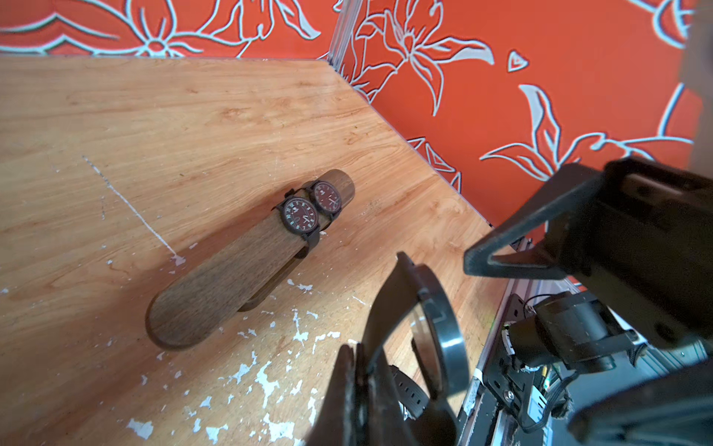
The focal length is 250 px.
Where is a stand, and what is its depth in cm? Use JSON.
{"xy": [247, 263], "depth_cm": 22.7}
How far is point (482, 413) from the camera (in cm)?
32.9
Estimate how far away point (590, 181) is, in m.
0.135
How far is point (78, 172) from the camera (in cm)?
28.4
